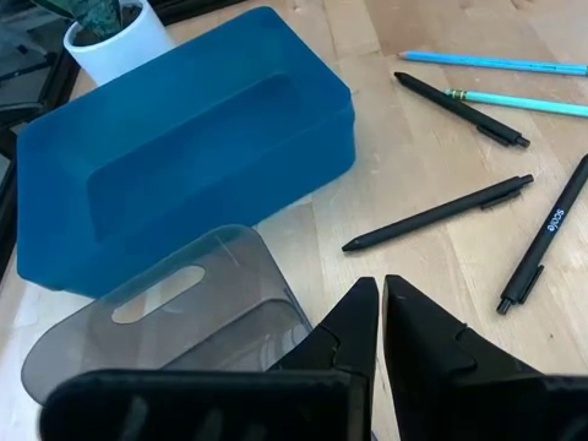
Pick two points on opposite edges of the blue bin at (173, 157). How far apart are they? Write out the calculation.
True size ≈ 25.5 cm
Opposite edges: (18, 234), (335, 75)
Size in the image = sqrt((335 - 18)^2 + (234 - 75)^2) = 355 px
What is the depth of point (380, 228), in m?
0.289
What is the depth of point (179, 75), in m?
0.377
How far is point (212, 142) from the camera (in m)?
0.385
